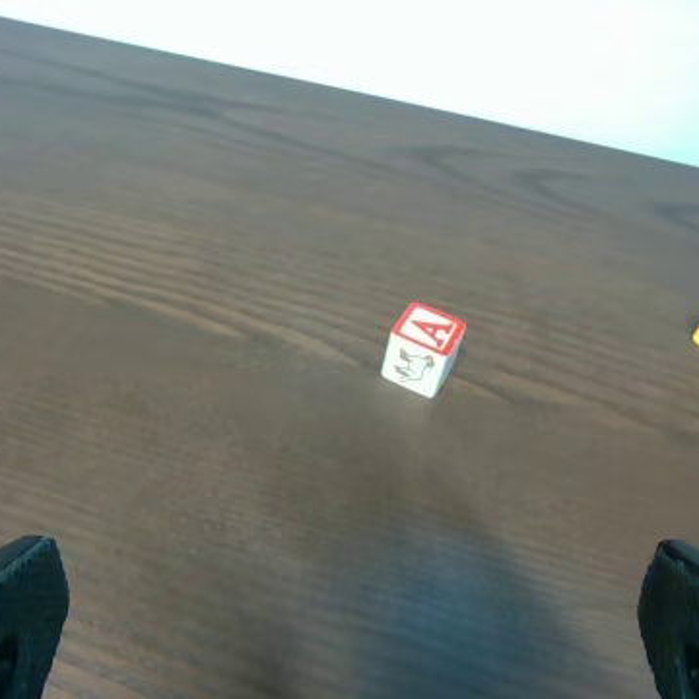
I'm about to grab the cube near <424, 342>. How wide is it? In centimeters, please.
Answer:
around 3.3 cm
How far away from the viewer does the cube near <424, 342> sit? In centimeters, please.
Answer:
around 30.5 cm
